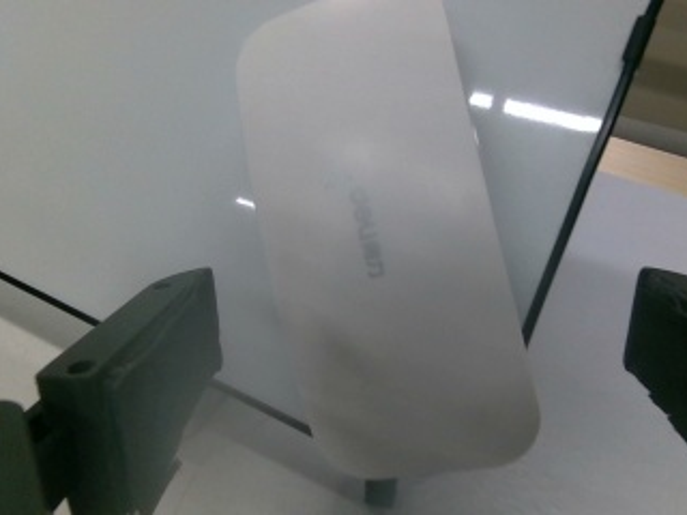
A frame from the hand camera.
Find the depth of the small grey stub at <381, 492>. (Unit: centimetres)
approximately 16.6 cm

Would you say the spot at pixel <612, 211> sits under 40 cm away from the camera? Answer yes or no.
yes

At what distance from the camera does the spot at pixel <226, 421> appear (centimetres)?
approximately 18.5 cm

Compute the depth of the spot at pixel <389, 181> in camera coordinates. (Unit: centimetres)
approximately 11.5 cm

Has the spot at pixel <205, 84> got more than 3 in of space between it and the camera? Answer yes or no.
yes

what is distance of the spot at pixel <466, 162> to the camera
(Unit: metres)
approximately 0.110 m

